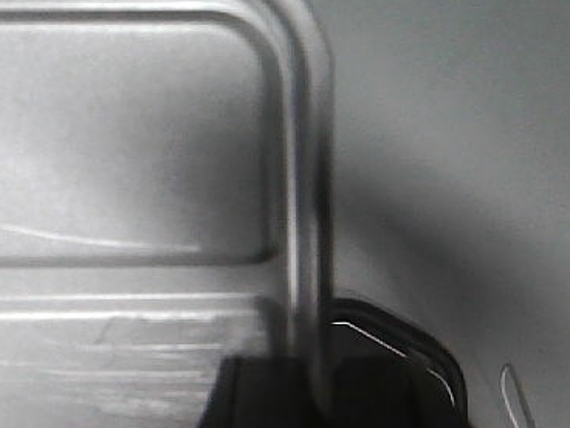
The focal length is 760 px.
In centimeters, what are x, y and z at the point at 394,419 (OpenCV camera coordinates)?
(1.3, 2.5, 9.3)

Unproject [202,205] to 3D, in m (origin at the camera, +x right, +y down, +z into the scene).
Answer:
(-0.013, -0.001, 0.122)

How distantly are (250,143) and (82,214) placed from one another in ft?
0.10

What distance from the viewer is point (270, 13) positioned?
0.11 m

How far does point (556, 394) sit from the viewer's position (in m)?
0.94

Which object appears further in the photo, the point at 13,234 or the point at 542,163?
the point at 542,163

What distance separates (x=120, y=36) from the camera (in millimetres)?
116

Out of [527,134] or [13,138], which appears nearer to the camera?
[13,138]

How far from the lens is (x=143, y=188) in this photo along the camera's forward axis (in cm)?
12.1

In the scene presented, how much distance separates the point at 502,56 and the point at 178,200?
34.40 inches

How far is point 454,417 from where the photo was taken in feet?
0.31

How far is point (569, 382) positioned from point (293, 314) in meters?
0.91

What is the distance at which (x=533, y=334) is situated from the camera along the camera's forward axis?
36.88 inches

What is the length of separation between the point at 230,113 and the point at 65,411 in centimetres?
5.7

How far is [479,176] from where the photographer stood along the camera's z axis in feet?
3.06

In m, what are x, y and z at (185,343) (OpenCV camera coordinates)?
(-0.016, 0.021, 0.128)

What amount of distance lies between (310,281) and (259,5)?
0.141ft

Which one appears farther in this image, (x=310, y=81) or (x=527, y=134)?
(x=527, y=134)

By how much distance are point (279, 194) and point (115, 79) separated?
31 millimetres

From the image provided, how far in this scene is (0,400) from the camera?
0.13 metres

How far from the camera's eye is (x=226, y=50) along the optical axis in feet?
0.38
